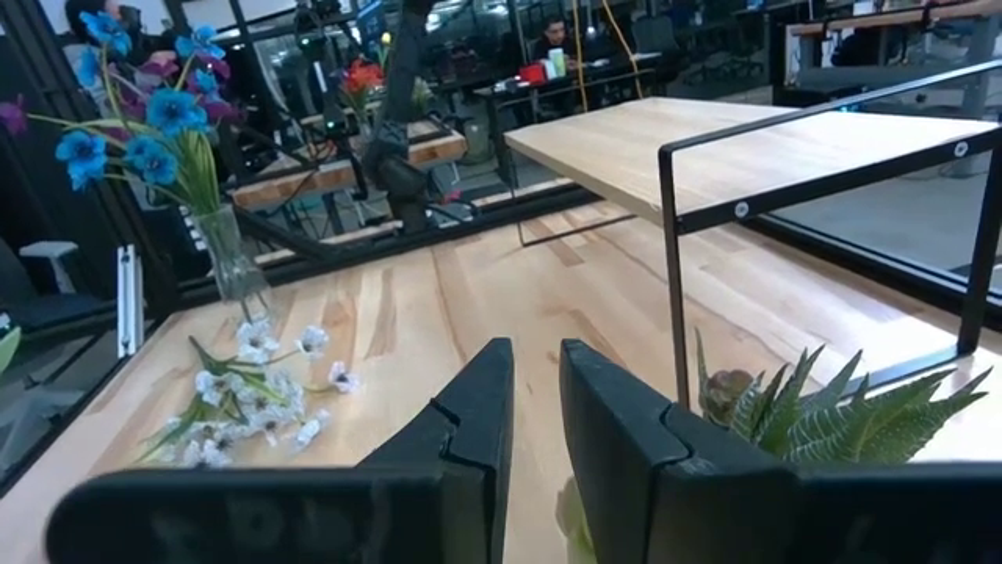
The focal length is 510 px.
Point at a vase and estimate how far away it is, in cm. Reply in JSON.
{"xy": [245, 290], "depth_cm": 61.6}
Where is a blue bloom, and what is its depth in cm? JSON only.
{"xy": [204, 46], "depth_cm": 45.3}
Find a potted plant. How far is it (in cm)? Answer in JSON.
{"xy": [794, 425], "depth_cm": 17.6}
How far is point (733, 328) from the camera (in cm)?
41.5
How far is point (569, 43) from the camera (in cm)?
440.6
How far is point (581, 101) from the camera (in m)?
4.529
